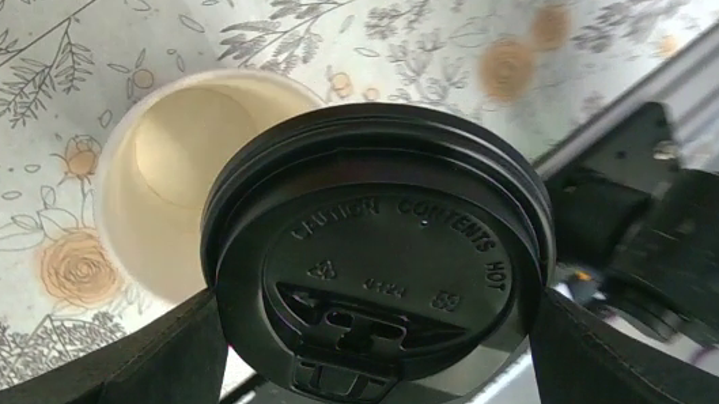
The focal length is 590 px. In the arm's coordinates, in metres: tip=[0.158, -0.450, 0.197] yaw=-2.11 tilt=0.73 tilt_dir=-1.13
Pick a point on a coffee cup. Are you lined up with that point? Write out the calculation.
Coffee cup: pixel (188, 125)
Going straight down, the gripper lands at: (384, 293)
Offset right in the image ~ -0.022 m
Offset up in the image ~ 0.023 m
Image right, in the arm's axes = (cos(yaw), sin(yaw)) = (cos(-2.11), sin(-2.11)) = (-0.513, -0.858)
Image up, in the arm's axes = (-sin(yaw), cos(yaw)) = (0.858, -0.513)
Move = offset right * image right + offset up * image up = -0.022 * (-0.513, -0.858) + 0.023 * (0.858, -0.513) = (0.031, 0.007) m
Target = tip + move = (0.158, -0.450) + (0.031, 0.007) = (0.189, -0.443) m
Length of the move = sqrt(0.031**2 + 0.007**2) = 0.032 m
Lined up (within 0.02 m)? 0.032 >= 0.02, so no
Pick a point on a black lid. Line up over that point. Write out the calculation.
Black lid: pixel (379, 244)
Going straight down, the gripper lands at: (384, 293)
Offset right in the image ~ -0.007 m
Offset up in the image ~ 0.018 m
Image right, in the arm's axes = (cos(yaw), sin(yaw)) = (cos(-2.11), sin(-2.11)) = (-0.513, -0.858)
Image up, in the arm's axes = (-sin(yaw), cos(yaw)) = (0.858, -0.513)
Move = offset right * image right + offset up * image up = -0.007 * (-0.513, -0.858) + 0.018 * (0.858, -0.513) = (0.019, -0.003) m
Target = tip + move = (0.158, -0.450) + (0.019, -0.003) = (0.177, -0.453) m
Length of the move = sqrt(0.019**2 + (-0.003)**2) = 0.019 m
Lined up before moving (within 0.02 m)? 0.019 < 0.02, so yes
